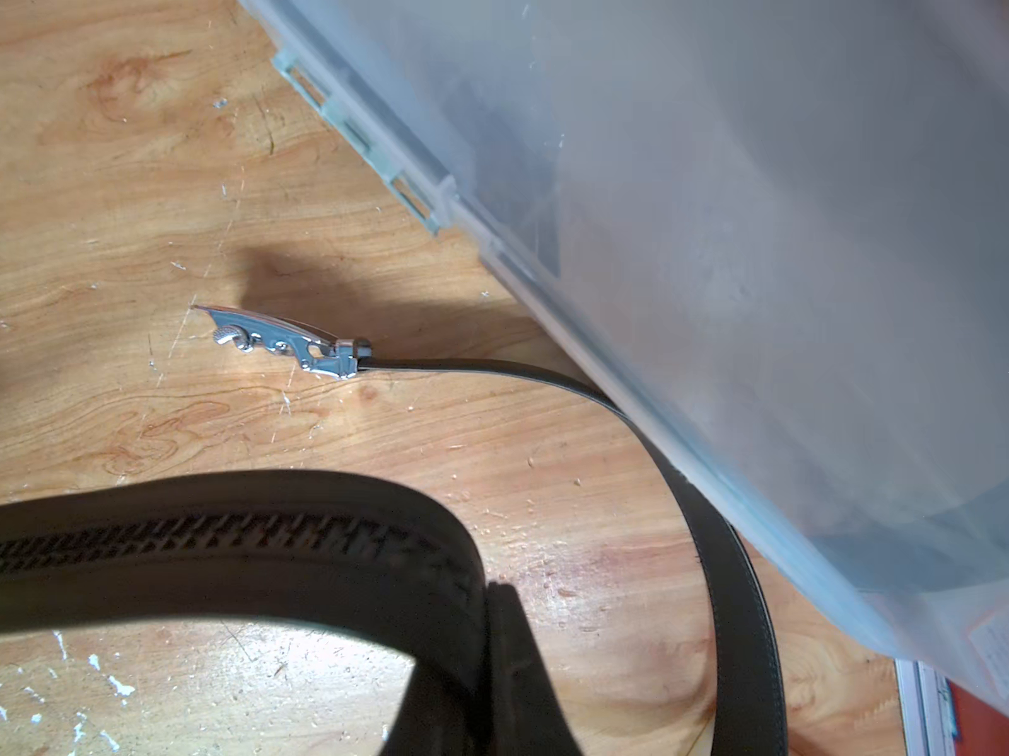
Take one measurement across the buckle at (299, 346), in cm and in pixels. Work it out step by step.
Real size ≈ 7.3 cm
Edge pixels: (215, 325), (359, 361)
Size in the image = √((359 − 215)² + (361 − 325)²) = 148 px
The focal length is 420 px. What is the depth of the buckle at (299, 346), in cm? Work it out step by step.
Distance from the camera = focal length × real size ÷ size in the image = 420 × 7.3 ÷ 148 = 20.7 cm
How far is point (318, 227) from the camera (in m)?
0.233
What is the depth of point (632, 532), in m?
0.238
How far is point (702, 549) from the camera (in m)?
0.236
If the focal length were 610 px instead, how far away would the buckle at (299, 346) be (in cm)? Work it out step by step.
Distance from the camera = focal length × real size ÷ size in the image = 610 × 7.3 ÷ 148 = 30.1 cm
